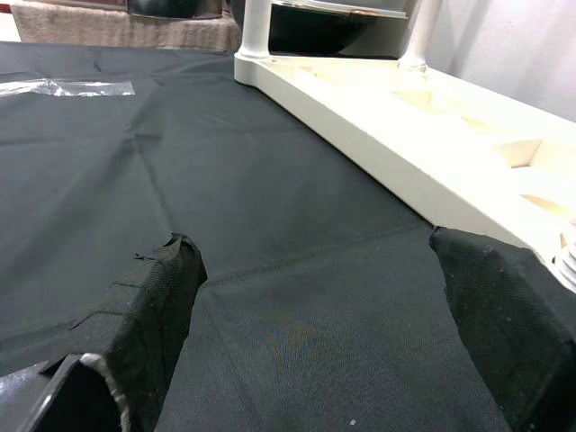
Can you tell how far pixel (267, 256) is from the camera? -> 22.9 centimetres.
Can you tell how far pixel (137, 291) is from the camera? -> 6.8 centimetres.
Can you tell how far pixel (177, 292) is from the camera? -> 8.1 centimetres.
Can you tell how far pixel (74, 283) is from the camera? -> 18.9 centimetres.
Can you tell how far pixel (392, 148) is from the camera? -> 32.4 centimetres.
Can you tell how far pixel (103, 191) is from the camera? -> 25.9 centimetres.
